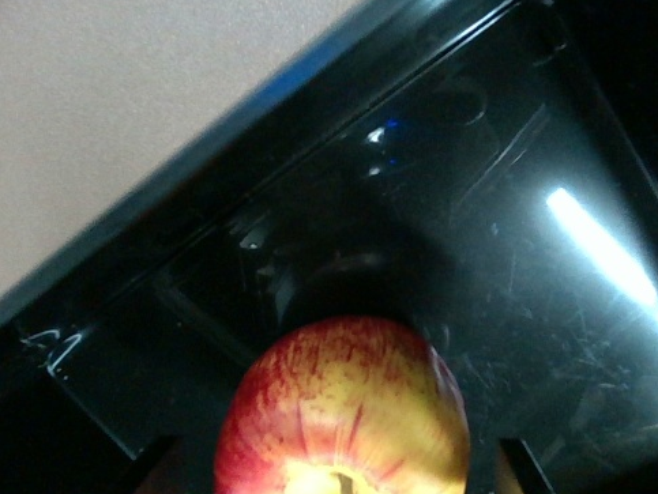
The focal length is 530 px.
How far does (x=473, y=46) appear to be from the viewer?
0.533 feet

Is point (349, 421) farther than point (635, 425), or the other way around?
point (635, 425)

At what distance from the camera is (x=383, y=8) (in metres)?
0.087

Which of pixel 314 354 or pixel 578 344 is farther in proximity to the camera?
pixel 578 344

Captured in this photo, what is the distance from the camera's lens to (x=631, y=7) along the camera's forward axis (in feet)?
0.406

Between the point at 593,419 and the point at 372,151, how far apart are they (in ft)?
0.429

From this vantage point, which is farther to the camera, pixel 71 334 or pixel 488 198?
pixel 71 334

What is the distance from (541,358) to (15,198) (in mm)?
198

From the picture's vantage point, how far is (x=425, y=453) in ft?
0.431

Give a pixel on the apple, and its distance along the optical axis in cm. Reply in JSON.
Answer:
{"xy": [342, 453], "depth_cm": 13.0}

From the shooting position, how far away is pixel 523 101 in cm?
16.5

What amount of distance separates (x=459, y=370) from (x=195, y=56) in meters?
0.142

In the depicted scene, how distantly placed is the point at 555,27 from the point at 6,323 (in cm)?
16.4

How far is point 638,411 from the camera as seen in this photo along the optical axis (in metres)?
0.187

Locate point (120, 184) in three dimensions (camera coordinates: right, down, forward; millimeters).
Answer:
(-72, -22, 191)

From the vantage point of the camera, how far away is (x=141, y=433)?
21.6 centimetres

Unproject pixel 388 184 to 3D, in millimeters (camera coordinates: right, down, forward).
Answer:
(20, -21, 177)

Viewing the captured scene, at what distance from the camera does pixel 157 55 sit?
178mm
